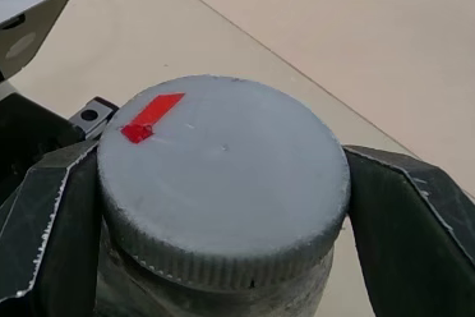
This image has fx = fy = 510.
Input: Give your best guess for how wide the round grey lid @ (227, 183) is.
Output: 4.5 centimeters
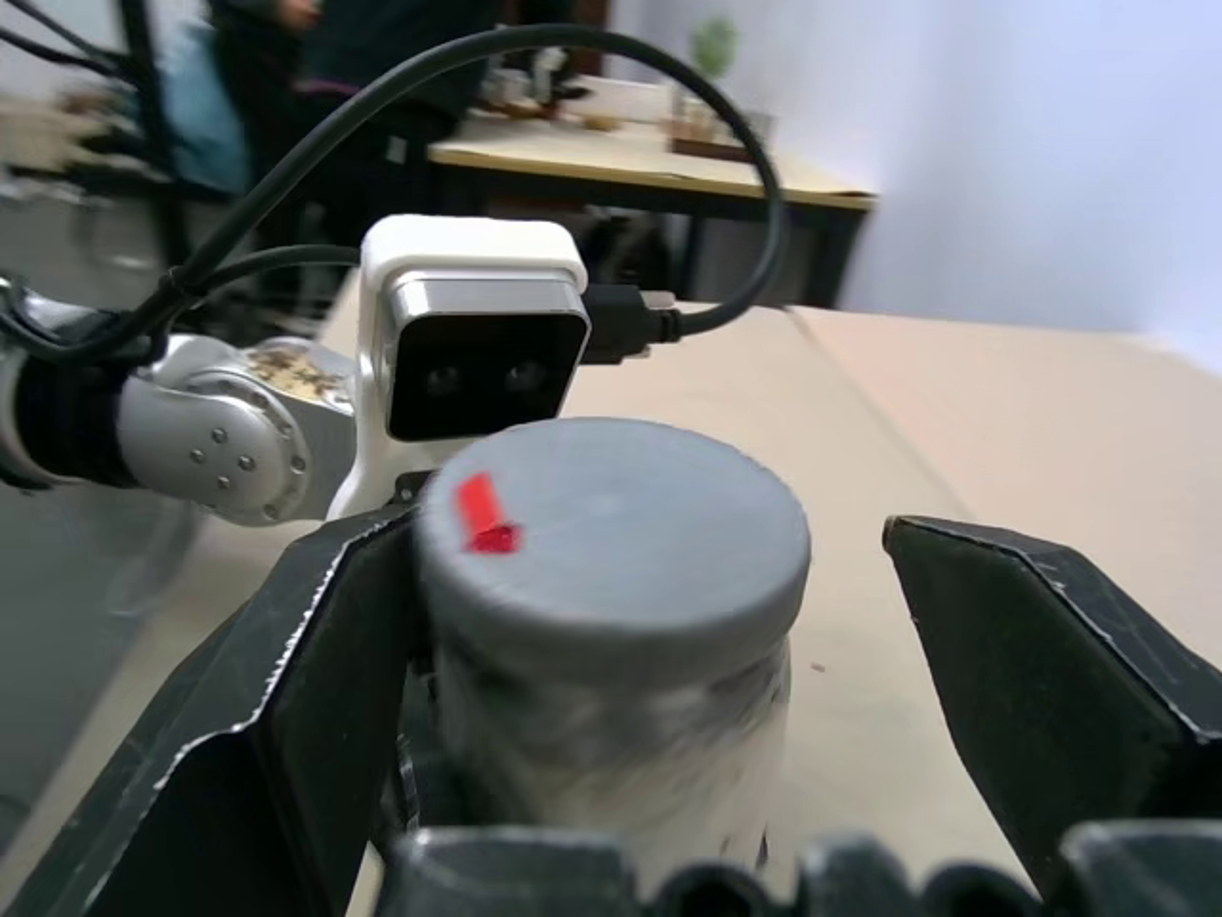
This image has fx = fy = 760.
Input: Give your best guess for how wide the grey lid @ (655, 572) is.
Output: 4.4 centimeters
